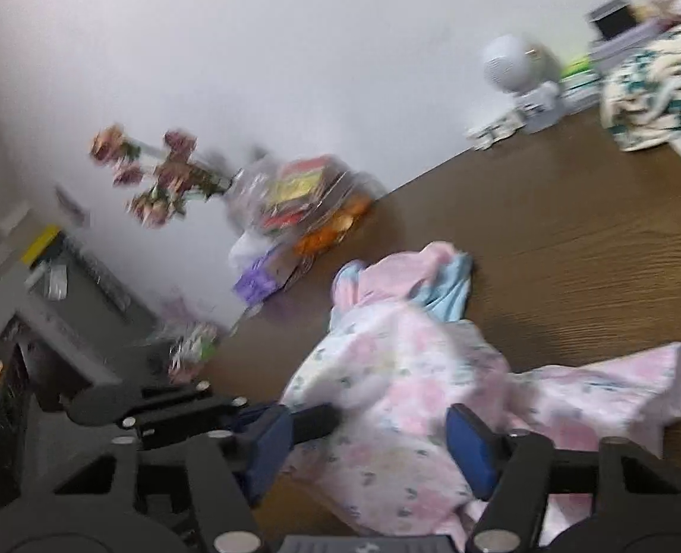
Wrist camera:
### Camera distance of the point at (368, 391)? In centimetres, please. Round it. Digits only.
22

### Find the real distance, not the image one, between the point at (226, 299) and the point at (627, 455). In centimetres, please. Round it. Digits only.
202

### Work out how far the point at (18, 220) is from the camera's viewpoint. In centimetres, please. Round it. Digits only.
330

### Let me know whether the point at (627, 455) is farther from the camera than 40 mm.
yes

